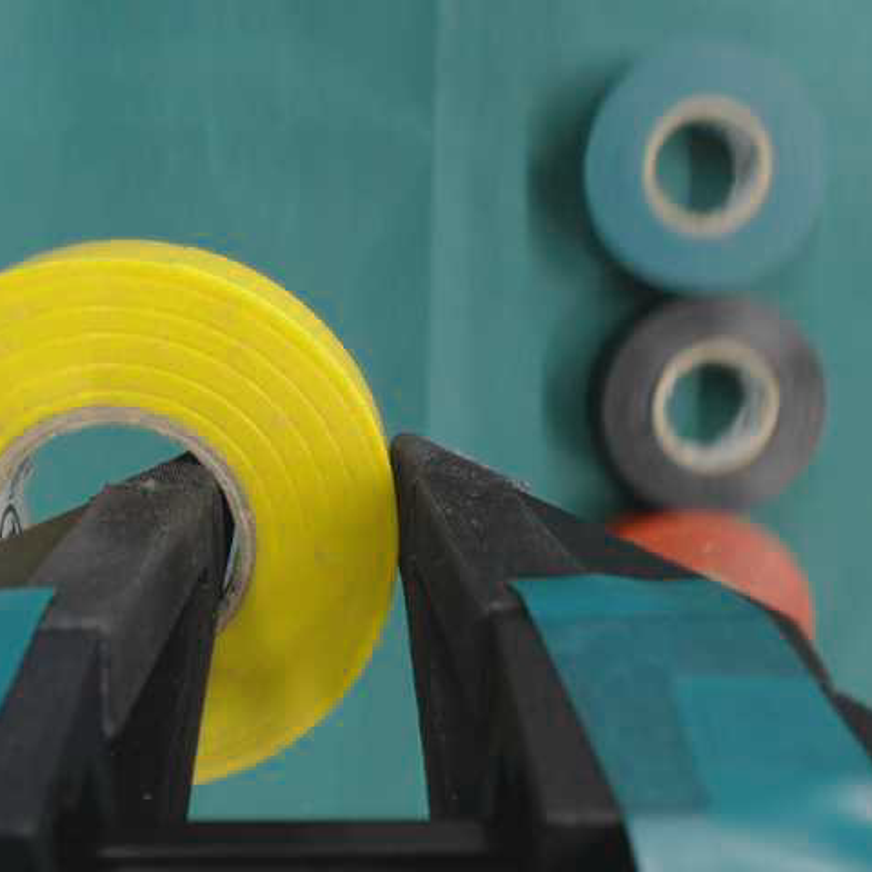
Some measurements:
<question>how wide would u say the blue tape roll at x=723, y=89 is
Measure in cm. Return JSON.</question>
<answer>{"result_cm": 6.9}</answer>
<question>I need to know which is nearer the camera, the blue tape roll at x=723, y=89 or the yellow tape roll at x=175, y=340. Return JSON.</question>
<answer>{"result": "yellow tape roll"}</answer>
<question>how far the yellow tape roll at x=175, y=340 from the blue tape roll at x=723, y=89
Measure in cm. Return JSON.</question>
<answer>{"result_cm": 26.6}</answer>
